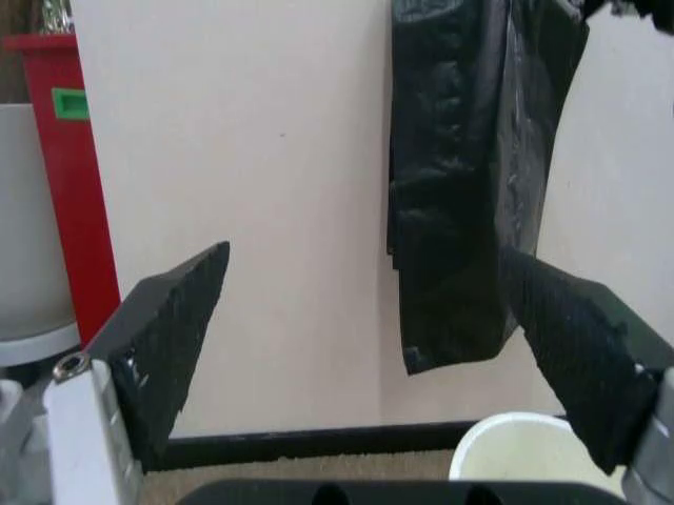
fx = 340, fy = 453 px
range to the surface at <448, 352>: 52.0 cm
depth reading for the surface at <391, 72>: 51.2 cm
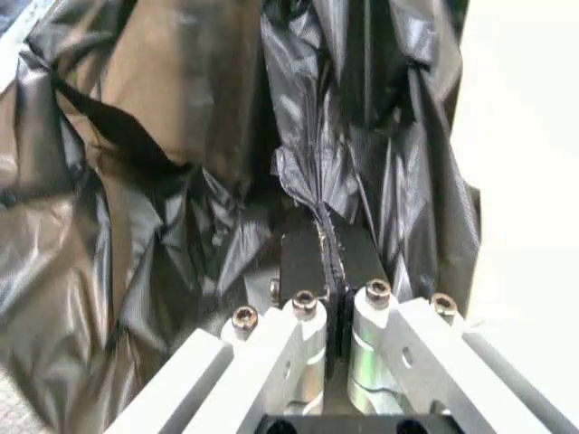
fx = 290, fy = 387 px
range to the surface at <535, 46>: 25.0 cm
depth reading for the surface at <489, 25>: 25.6 cm
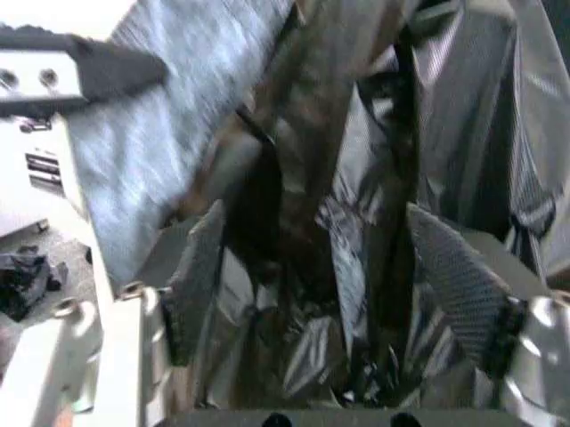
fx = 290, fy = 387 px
range to the surface at <123, 73>: 11.5 cm
depth reading for the surface at <59, 44>: 10.2 cm
